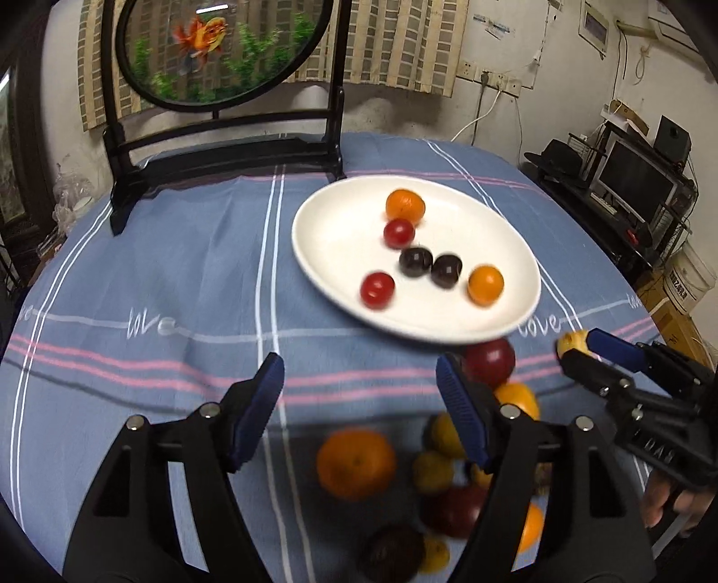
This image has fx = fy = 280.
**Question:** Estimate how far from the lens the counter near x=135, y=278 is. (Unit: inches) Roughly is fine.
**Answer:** 9 inches

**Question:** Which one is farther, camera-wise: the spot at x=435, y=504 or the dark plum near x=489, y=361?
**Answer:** the dark plum near x=489, y=361

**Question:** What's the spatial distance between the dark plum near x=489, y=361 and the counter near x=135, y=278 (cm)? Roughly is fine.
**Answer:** 33 centimeters

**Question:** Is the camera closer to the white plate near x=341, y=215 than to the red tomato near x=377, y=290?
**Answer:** no

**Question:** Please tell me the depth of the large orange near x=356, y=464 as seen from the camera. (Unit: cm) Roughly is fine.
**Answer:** 12 centimeters

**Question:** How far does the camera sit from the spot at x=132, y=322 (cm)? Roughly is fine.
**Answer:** 18 centimeters

